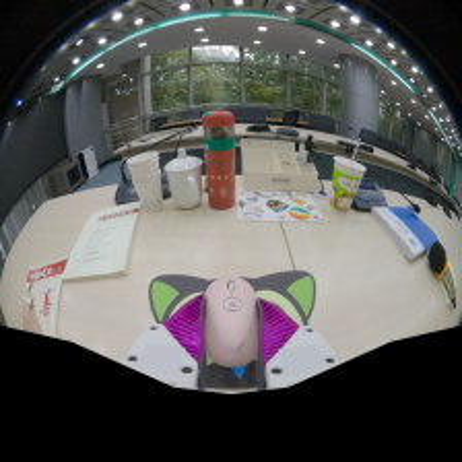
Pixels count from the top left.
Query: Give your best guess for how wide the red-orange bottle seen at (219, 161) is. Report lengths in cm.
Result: Around 6.0cm, I'd say.
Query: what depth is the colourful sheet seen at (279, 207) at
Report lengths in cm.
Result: Close to 42.7cm.
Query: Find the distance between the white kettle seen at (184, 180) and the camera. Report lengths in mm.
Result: Close to 367mm.
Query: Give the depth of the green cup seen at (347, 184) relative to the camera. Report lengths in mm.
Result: Close to 349mm.
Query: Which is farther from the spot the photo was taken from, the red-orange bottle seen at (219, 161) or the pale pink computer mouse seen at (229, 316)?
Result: Probably the red-orange bottle.
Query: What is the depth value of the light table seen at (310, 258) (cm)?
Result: Close to 29.7cm.
